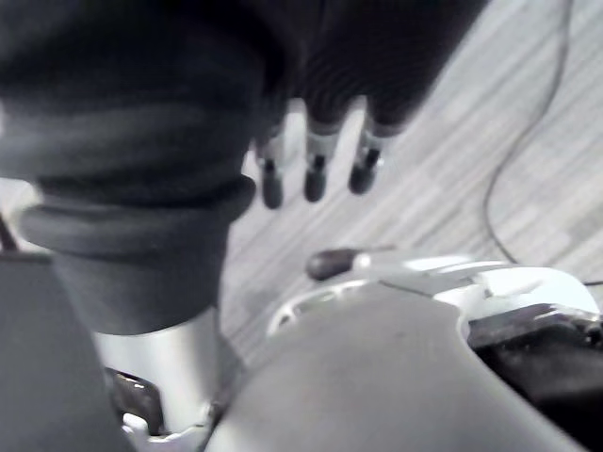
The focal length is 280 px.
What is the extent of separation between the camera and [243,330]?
1.986 feet

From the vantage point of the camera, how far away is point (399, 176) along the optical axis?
552mm

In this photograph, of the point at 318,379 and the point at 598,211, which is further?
the point at 598,211

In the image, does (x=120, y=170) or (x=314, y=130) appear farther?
(x=314, y=130)

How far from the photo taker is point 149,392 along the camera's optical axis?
0.07 meters

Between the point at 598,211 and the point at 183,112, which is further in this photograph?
the point at 598,211

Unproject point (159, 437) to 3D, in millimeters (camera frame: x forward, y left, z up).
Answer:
(74, 35, -53)

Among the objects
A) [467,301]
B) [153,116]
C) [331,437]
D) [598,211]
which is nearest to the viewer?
[153,116]

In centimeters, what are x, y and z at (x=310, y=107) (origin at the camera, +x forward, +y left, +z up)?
(10.0, -0.6, 4.6)

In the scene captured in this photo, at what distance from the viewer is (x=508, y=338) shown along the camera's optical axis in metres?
0.09

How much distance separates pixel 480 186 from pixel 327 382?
22.03 inches

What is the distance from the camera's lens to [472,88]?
0.53 metres

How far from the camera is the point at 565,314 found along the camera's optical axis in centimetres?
9.5

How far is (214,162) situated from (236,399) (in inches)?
2.91

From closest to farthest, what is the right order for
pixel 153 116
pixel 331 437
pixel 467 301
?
pixel 153 116
pixel 331 437
pixel 467 301

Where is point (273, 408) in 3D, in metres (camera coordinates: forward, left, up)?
(0.083, 0.006, -0.050)

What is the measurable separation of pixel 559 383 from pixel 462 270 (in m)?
0.07

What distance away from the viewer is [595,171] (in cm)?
47.1

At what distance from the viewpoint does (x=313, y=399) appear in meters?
0.08

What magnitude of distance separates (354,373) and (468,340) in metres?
0.04

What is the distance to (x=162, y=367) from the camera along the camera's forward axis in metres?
0.07

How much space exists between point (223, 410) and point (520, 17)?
0.78 meters

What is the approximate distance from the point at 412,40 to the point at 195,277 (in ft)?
0.24
